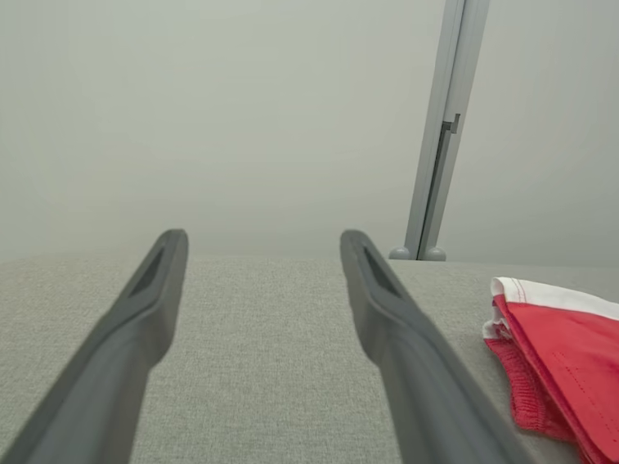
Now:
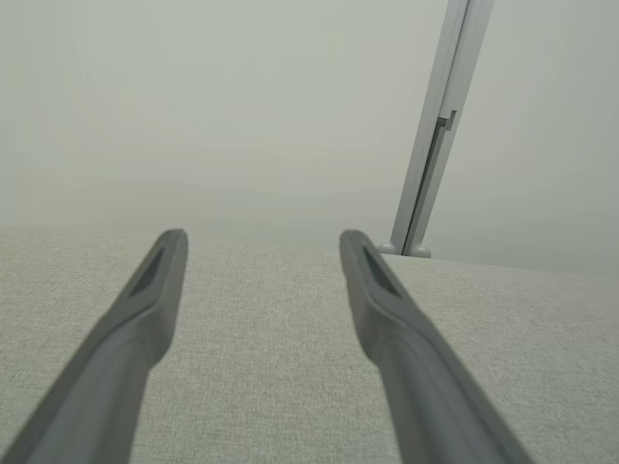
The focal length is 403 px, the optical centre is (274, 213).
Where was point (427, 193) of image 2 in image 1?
[437, 196]
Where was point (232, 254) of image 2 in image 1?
[251, 270]
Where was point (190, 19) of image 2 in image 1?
[196, 45]
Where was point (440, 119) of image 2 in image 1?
[445, 123]
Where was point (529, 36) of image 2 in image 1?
[526, 37]
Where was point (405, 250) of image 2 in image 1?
[420, 255]
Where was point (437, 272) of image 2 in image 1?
[452, 274]
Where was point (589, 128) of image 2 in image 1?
[594, 121]
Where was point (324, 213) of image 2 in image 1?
[336, 222]
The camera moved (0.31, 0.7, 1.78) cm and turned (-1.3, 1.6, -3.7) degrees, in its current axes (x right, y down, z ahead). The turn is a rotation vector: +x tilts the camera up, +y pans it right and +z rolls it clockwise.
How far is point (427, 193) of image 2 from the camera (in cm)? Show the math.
Match in image 1: (437, 196)
Lens distortion: small
Corrected for the turn = (437, 196) rotated by (1.3, -1.6, 3.7) degrees = (425, 197)
Parallax in y = 197 - 193 = 4 px, too small to triangulate
Depth by eye ~ 76.0 cm
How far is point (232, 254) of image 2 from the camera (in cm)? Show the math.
Match in image 1: (251, 270)
Lens distortion: small
Corrected for the turn = (251, 270) rotated by (1.3, -1.6, 3.7) degrees = (236, 259)
Parallax in y = 259 - 254 = 5 px, too small to triangulate
Depth by eye ~ 45.4 cm
